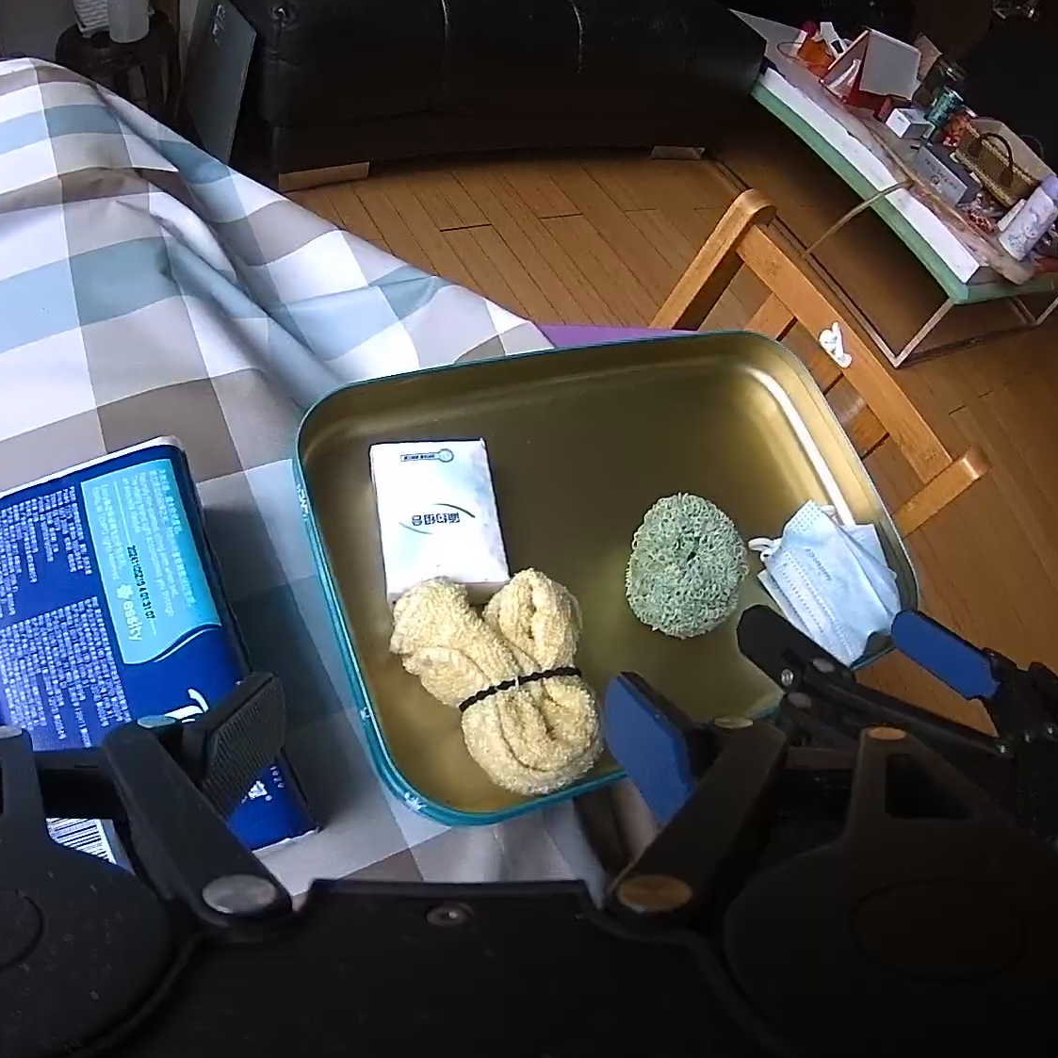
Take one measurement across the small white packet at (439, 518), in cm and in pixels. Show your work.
Physical span ≈ 4.9 cm
Endpoints: (380, 526), (497, 511)
Apparent span = √((497 − 380)² + (526 − 511)²) = 118 px
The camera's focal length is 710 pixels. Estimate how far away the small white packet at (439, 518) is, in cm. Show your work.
Depth = focal length × physical span / apparent span = 710 × 4.9 / 118 = 29.5 cm
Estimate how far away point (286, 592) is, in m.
0.29
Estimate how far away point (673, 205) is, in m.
1.19
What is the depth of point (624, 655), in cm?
30.5
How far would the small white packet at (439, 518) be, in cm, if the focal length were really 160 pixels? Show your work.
Depth = focal length × physical span / apparent span = 160 × 4.9 / 118 = 6.6 cm
